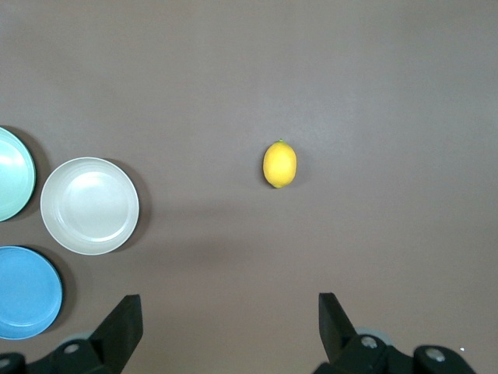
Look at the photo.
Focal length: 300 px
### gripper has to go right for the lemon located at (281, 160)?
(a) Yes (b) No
a

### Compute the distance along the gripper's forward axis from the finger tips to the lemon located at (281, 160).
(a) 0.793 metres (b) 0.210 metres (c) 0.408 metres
c

